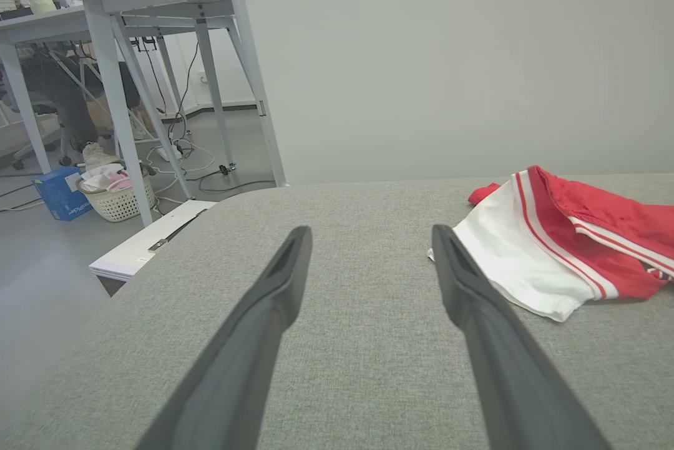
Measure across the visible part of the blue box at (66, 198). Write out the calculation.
True span ≈ 21.2 cm
Edge pixels: (53, 170), (75, 218)
Span in pixels = √((75 − 53)² + (218 − 170)²) = 53 px
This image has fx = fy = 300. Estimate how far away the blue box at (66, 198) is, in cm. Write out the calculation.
Depth = focal length × true span ÷ span in pixels = 300 × 21.2 ÷ 53 = 120.0 cm
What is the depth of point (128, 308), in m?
0.306
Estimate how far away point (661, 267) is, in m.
0.241
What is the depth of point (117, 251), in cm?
73.5
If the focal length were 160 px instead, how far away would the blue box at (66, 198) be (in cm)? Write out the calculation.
Depth = focal length × true span ÷ span in pixels = 160 × 21.2 ÷ 53 = 64.0 cm
